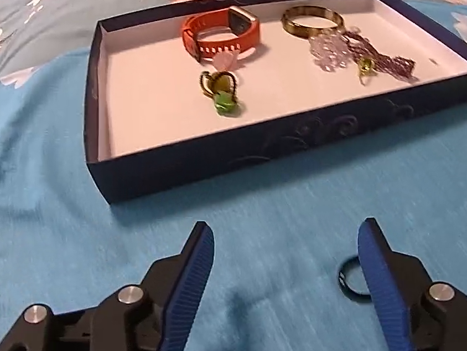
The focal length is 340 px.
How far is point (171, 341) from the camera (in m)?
0.067
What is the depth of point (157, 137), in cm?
20.4
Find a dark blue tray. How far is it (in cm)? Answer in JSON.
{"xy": [292, 138], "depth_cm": 18.9}
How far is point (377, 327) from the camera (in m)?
0.127
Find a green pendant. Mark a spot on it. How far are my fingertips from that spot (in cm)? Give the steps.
Where the fingertips would meet: at (284, 229), depth ~ 13.1 cm
Green pendant: at (221, 94), depth ~ 22.0 cm
Forward = object depth - fingertip depth = 22.0 - 13.1 = 8.9 cm
Right of the fingertips ~ -4.2 cm
Down from the fingertips ~ -6.5 cm
Distance = sqrt(forward**2 + right**2 + down**2) = sqrt(8.9**2 + (-4.2)**2 + (-6.5)**2) = 11.8 cm
